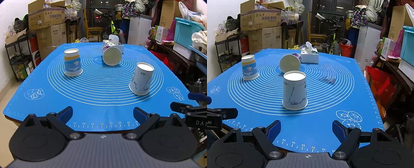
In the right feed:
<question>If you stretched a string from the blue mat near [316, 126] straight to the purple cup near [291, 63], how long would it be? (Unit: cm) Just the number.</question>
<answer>26.0</answer>
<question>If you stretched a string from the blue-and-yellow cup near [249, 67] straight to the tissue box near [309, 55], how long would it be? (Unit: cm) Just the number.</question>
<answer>28.7</answer>
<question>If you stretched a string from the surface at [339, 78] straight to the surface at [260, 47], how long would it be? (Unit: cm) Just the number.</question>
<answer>106.5</answer>
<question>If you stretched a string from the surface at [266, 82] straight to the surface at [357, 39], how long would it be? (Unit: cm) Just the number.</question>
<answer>214.0</answer>
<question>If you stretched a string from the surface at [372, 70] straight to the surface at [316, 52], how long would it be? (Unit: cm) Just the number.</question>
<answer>78.2</answer>
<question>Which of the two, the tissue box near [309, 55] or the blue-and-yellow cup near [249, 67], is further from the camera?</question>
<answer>tissue box</answer>
